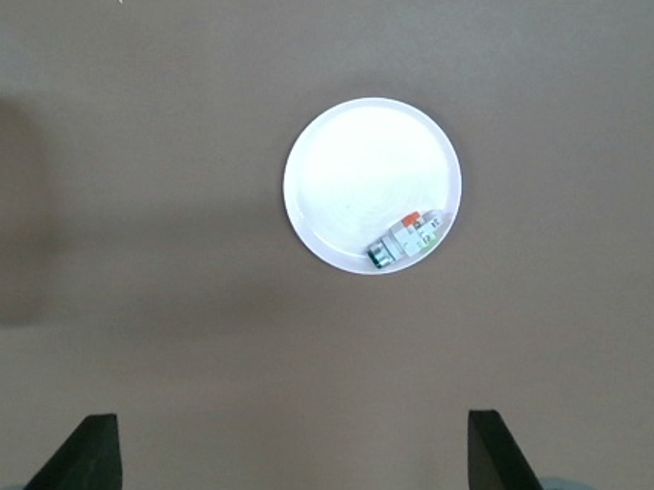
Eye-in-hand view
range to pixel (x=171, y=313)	0.66 metres
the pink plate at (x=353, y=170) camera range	0.62 metres
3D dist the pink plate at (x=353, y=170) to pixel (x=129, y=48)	0.27 metres
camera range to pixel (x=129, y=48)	0.60 metres
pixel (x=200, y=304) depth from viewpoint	0.66 metres
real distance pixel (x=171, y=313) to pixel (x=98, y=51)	0.29 metres
